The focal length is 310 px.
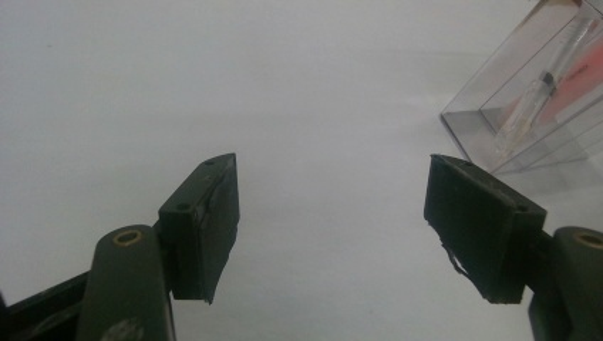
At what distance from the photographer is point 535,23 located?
167 mm

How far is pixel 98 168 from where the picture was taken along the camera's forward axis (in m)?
0.149

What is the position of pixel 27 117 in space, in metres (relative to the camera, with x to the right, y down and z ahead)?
(-0.137, -0.027, 0.154)

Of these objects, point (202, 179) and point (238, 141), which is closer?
point (202, 179)

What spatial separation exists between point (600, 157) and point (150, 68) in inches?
14.13

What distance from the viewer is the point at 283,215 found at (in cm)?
15.9

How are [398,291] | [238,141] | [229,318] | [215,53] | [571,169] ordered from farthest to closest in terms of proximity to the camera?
[571,169]
[215,53]
[238,141]
[398,291]
[229,318]

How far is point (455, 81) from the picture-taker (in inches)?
10.56

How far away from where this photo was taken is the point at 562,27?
0.159 m

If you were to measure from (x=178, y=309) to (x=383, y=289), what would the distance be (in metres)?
0.094

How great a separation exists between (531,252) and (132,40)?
232 millimetres

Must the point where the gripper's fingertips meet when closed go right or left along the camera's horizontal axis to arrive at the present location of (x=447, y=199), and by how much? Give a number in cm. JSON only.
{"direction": "right", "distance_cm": 3.4}

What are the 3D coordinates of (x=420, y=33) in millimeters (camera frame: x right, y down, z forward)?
(115, -134, 299)

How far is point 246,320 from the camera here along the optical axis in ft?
0.424

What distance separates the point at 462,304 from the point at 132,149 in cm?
18.7

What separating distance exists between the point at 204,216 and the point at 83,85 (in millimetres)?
153

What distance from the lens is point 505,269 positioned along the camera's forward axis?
2.81 inches

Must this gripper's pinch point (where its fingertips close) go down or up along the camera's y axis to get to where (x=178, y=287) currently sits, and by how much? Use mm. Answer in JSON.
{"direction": "down", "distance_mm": 25}

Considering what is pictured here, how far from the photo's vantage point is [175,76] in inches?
7.60

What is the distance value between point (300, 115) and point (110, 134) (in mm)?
109

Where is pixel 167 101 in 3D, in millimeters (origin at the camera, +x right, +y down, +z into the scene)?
(-79, -41, 181)

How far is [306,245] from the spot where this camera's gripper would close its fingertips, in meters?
0.055

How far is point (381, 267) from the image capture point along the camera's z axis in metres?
0.157

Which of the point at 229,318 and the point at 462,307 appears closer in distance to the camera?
the point at 229,318

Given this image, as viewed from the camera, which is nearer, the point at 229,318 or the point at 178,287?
the point at 178,287

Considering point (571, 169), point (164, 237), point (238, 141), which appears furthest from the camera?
point (571, 169)

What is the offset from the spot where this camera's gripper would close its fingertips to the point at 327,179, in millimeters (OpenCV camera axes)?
(5, 3, 67)
